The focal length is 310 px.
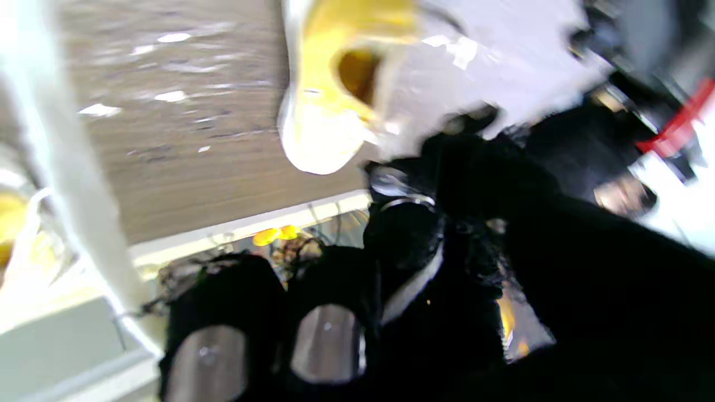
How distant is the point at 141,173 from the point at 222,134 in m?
0.077

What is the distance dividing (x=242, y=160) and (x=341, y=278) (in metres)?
0.280

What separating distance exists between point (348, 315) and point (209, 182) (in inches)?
12.13

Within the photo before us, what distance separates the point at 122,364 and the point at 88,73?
39.4 cm

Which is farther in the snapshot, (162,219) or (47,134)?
(162,219)

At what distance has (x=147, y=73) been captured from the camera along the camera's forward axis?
17.2 cm

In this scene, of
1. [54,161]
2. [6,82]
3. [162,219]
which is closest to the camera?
[6,82]

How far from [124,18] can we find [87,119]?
0.077 metres

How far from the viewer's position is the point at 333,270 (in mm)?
66

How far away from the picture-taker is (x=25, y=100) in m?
0.152

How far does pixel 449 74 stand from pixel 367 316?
34.4cm

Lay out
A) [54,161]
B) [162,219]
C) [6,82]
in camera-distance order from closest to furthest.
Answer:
[6,82] → [54,161] → [162,219]

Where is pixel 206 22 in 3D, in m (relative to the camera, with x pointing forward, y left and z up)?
(0.161, 0.079, 0.098)

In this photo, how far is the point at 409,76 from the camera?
0.307 m

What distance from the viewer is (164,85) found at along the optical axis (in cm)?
18.6

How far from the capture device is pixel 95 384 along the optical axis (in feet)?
1.206

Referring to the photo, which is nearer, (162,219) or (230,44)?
(230,44)

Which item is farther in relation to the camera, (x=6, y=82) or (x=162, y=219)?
(x=162, y=219)

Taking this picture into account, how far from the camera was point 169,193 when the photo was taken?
1.008 feet

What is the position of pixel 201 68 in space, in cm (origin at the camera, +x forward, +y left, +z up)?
(18.7, 9.4, 8.5)

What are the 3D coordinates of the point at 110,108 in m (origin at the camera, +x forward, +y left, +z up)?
(0.182, 0.148, 0.059)

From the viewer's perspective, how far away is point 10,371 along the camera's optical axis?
332 millimetres

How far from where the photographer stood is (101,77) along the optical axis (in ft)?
0.529
